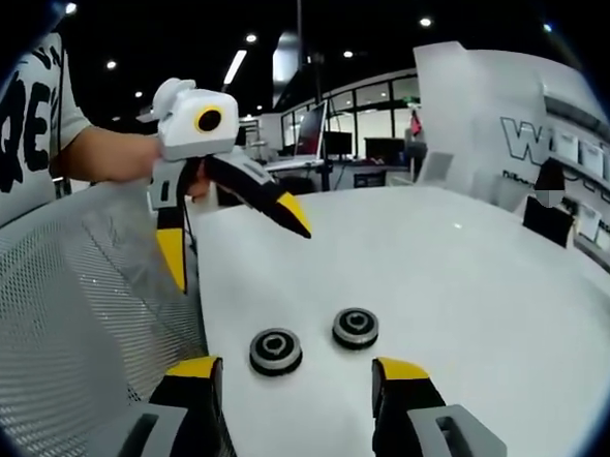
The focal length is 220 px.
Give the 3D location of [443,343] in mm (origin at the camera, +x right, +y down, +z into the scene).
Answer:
(136, 107, 159)

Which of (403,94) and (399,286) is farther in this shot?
(403,94)

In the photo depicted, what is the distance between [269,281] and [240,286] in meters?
0.04

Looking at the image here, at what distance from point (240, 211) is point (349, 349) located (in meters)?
0.51

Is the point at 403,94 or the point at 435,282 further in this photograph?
the point at 403,94

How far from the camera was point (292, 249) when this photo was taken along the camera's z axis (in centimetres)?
35.8

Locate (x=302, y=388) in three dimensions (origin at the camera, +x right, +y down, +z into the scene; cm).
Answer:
(-0.1, 12.0, 13.3)

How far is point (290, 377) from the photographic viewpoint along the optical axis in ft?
0.47

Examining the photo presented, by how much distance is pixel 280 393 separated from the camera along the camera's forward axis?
0.422ft

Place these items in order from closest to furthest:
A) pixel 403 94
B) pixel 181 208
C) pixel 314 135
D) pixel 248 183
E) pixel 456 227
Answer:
pixel 181 208 < pixel 248 183 < pixel 456 227 < pixel 314 135 < pixel 403 94

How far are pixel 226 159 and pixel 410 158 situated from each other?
250.4cm

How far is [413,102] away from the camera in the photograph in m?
2.67

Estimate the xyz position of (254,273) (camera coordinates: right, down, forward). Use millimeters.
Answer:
(-69, 62, 291)

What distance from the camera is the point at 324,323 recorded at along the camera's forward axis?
202 millimetres

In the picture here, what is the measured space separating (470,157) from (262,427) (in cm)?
261.2

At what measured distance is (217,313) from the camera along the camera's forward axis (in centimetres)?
21.4

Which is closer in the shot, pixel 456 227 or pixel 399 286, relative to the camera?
pixel 399 286

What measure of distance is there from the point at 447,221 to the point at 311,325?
493 millimetres

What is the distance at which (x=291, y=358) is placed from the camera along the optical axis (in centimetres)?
14.4

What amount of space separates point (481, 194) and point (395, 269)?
2.31 m

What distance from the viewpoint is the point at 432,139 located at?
6.861ft

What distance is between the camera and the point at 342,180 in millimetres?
2183

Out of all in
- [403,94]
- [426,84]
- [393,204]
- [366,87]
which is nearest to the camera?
[393,204]
